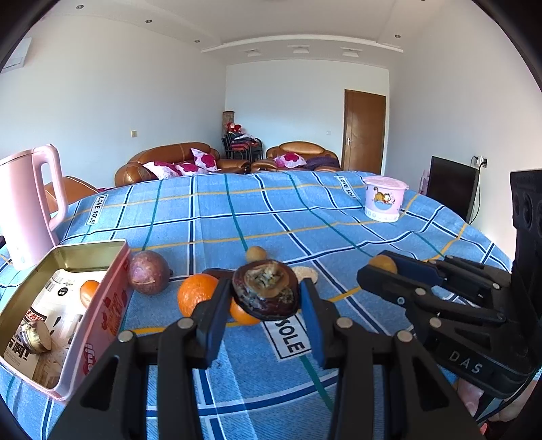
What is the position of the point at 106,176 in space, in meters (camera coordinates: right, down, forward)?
(-1.897, -0.656, 1.885)

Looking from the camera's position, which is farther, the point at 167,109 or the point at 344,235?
the point at 167,109

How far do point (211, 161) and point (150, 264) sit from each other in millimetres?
3154

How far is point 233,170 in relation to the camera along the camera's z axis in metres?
3.161

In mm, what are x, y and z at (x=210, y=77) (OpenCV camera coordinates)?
(-1111, -3157, 3267)

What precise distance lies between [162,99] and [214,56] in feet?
5.972

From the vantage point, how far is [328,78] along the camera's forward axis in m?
3.255

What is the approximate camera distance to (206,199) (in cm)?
41.0

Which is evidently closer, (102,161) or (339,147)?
(102,161)

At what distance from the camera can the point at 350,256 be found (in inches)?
10.55

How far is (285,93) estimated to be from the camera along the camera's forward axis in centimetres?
360.6

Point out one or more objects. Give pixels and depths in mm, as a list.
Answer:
- small tan fruit [255, 253]: 247 mm
- open pink tin [101, 317]: 121 mm
- purplish round fruit [147, 272]: 177 mm
- worktop [338, 210]: 439 mm

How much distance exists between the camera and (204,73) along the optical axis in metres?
3.047

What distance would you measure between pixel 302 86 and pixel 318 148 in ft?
4.808

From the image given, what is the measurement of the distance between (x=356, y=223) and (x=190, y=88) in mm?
3840

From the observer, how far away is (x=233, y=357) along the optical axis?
138 millimetres

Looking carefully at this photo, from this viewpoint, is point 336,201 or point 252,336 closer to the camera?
point 252,336

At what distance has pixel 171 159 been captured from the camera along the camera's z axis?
2.530 m
